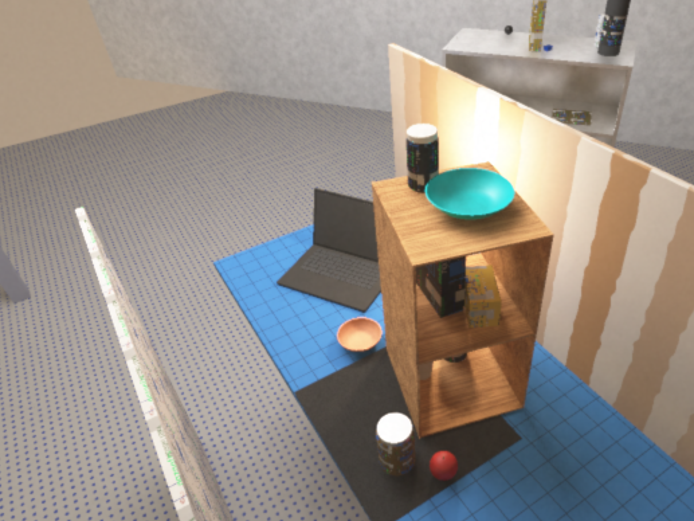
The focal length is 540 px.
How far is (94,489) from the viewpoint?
222.5 centimetres

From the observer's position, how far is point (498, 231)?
3.230 feet

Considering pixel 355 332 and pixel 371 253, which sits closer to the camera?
pixel 355 332

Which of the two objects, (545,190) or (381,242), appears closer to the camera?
(381,242)

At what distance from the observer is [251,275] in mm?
1811

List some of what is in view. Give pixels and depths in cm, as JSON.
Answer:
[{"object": "box", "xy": [482, 297], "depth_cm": 112.1}, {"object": "bowl", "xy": [359, 335], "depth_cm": 154.3}, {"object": "jar", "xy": [395, 443], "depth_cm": 111.8}, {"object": "laptop", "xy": [338, 254], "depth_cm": 183.2}]

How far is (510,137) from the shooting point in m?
1.403

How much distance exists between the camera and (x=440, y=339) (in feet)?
3.752

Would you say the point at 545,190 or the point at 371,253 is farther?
the point at 371,253

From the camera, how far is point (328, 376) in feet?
4.738

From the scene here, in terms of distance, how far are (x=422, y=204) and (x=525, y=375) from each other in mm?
486

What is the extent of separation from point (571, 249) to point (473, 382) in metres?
0.428

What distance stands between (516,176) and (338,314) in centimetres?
64.8

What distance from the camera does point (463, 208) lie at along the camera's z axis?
3.434 feet

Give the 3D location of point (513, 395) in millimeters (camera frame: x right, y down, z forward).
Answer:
(417, 339, 1317)

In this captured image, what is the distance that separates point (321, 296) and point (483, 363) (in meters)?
0.543

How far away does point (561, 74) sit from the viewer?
2.465 m

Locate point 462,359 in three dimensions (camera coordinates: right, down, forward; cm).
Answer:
(30.7, 26.3, 141.4)
